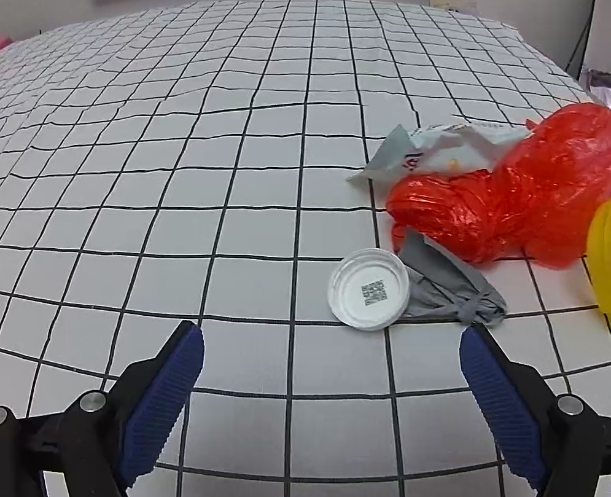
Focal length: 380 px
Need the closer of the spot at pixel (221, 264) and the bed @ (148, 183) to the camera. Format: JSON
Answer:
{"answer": "spot at pixel (221, 264)"}
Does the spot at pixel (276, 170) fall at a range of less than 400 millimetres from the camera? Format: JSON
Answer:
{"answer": true}
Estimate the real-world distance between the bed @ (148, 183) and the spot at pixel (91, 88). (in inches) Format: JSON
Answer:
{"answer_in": 8.9}
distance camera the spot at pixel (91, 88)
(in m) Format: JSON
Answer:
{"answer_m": 0.361}
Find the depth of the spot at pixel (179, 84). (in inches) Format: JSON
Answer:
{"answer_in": 13.6}
